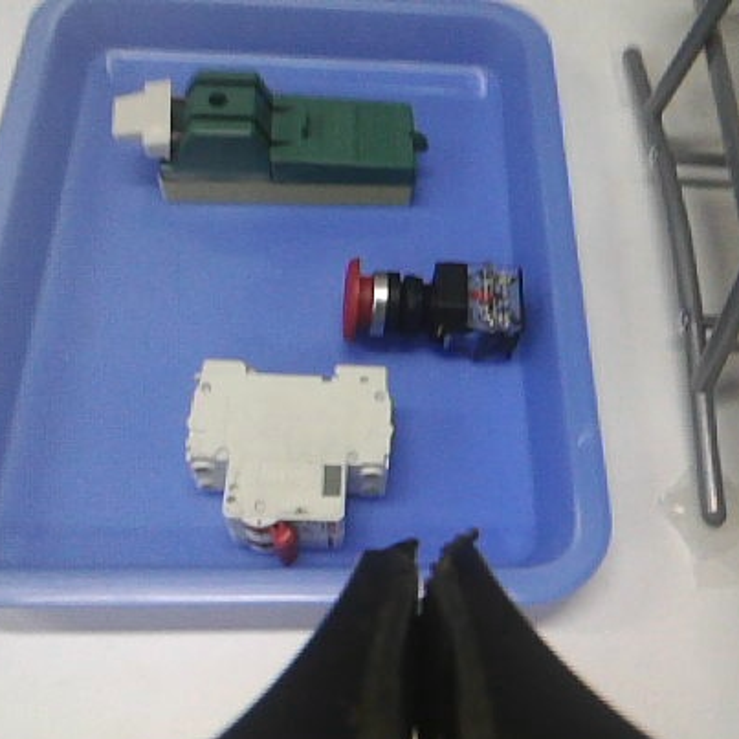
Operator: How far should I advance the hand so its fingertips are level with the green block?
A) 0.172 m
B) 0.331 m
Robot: B
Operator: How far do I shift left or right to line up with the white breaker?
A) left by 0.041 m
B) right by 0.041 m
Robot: A
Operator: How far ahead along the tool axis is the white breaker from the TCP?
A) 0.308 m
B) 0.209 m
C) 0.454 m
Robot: B
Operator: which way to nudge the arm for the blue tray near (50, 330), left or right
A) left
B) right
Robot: A
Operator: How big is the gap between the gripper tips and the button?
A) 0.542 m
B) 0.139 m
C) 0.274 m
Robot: C
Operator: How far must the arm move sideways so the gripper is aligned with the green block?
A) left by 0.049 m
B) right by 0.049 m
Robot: A
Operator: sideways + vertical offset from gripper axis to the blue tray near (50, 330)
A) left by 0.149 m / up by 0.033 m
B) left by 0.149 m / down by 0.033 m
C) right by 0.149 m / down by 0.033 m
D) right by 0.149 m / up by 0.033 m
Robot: B
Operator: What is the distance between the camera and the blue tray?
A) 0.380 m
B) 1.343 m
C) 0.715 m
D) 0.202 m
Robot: A
